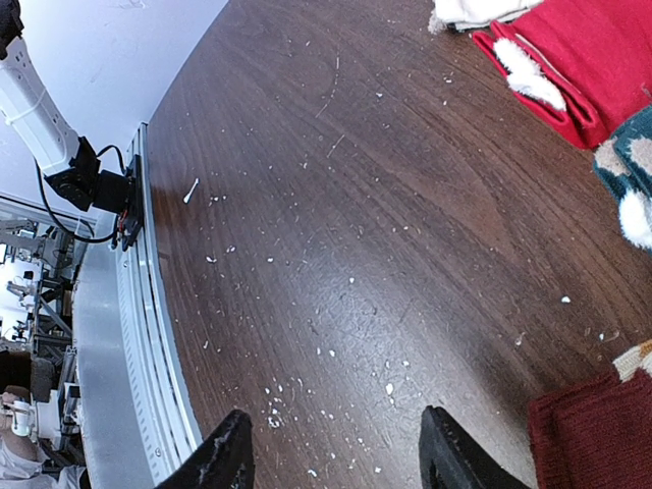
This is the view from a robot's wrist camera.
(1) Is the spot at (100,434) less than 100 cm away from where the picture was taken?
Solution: yep
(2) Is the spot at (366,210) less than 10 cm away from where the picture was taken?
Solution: nope
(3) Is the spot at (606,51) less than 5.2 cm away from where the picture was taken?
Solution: nope
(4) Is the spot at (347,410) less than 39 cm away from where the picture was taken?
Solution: yep
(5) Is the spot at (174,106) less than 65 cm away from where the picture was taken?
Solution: yep
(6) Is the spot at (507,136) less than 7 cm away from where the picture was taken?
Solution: nope
